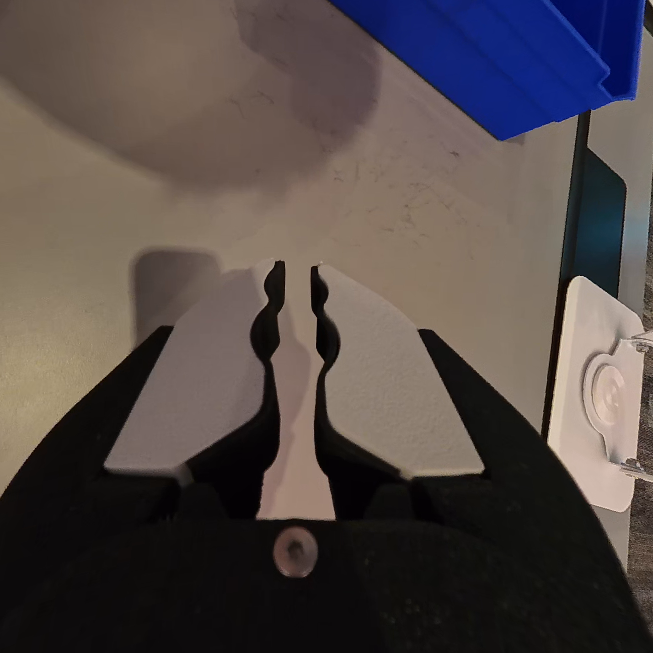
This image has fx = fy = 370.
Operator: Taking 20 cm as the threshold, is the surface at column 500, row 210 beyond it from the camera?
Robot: Yes.
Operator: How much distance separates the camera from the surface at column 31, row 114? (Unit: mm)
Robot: About 169 mm.
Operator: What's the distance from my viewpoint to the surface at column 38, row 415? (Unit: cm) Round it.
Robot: About 17 cm.
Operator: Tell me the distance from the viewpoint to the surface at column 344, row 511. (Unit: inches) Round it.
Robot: About 10 in.
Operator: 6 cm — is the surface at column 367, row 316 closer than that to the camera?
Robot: No.
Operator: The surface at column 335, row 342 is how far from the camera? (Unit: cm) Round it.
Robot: About 9 cm.
